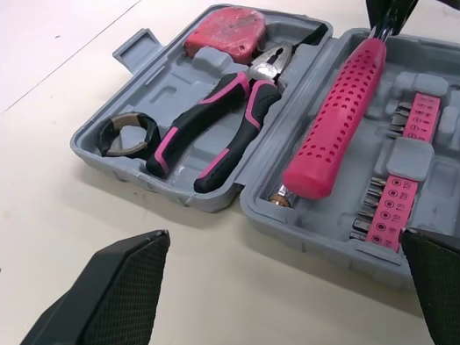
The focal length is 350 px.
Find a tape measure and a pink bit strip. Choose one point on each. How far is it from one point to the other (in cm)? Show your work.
Tape measure: at (226, 27), depth ≈ 26.9 cm
Pink bit strip: at (392, 212), depth ≈ 17.2 cm
Gap across the image ≈ 17.2 cm
Depth gap = 26.9 - 17.2 = 9.7 cm
Distance = √(gap across the image² + depth gap²) = √(17.2² + 9.7²) = 19.7 cm
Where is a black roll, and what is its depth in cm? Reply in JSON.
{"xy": [124, 133], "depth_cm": 22.7}
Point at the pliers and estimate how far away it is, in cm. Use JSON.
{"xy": [192, 125], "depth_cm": 22.2}
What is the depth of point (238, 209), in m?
0.199
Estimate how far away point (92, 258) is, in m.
0.072
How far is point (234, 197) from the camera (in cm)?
20.3
